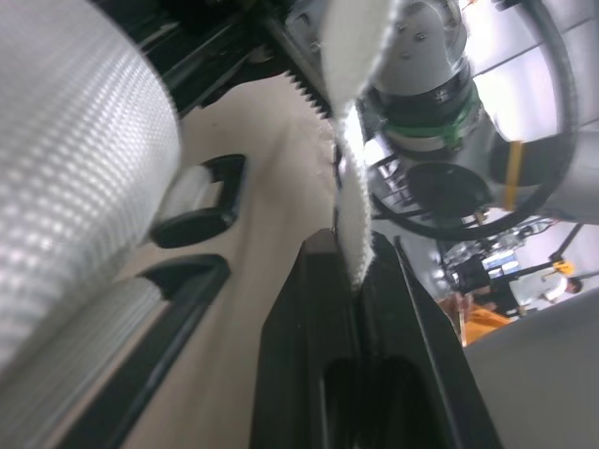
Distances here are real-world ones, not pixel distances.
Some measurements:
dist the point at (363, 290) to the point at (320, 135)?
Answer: 28.1 centimetres
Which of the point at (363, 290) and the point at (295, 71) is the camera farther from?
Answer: The point at (295, 71)
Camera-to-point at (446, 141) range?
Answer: 24.9 centimetres
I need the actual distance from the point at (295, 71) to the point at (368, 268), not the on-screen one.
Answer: 7.3 centimetres
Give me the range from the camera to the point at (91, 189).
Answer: 6.2 centimetres
